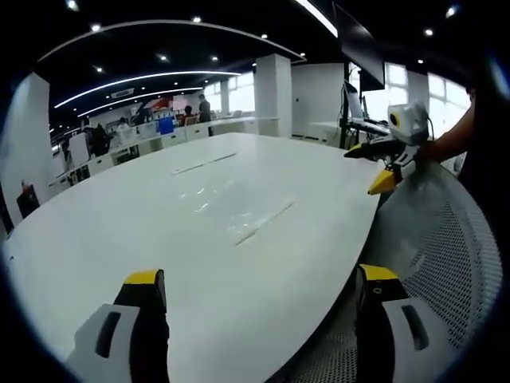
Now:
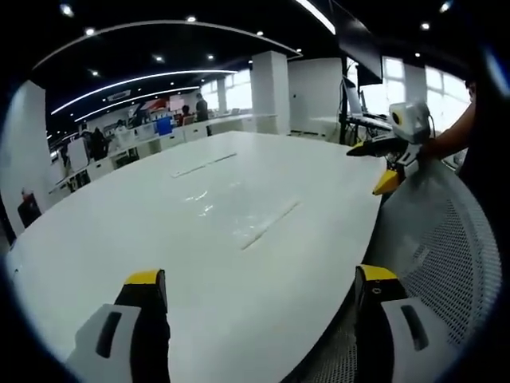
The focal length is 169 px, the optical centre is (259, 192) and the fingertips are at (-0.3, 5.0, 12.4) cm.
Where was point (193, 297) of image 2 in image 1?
[188, 293]
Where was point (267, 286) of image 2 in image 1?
[260, 283]
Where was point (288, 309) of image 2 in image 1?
[282, 308]
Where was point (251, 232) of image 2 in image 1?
[245, 229]
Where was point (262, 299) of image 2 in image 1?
[255, 297]
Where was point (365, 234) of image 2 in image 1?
[361, 234]
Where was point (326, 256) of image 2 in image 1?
[320, 255]
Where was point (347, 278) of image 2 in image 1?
[341, 277]
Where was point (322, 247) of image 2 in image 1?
[317, 246]
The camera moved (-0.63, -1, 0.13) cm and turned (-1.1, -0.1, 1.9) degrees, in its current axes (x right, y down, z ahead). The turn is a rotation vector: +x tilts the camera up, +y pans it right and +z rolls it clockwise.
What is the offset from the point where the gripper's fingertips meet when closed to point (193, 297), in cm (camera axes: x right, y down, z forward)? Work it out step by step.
In image 1: (188, 293)
Lens distortion: too large to triangulate
Estimated depth ≈ 18.1 cm
Right of the camera ≈ -8.9 cm
Down from the camera ≈ 14.0 cm
From the fingertips = (right, down, depth) - fingertips = (-8.9, 14.0, 18.1) - (-0.3, 5.0, 12.4) = (-8.6, 9.0, 5.7) cm
Between the fingers? no
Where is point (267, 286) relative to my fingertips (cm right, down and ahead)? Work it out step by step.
In image 1: (260, 283)
Lens distortion: too large to triangulate
Estimated depth ≈ 19.7 cm
Right of the camera ≈ 1.0 cm
Down from the camera ≈ 12.3 cm
From the fingertips = (right, down, depth) - fingertips = (1.0, 12.3, 19.7) - (-0.3, 5.0, 12.4) = (1.3, 7.3, 7.3) cm
Between the fingers? no
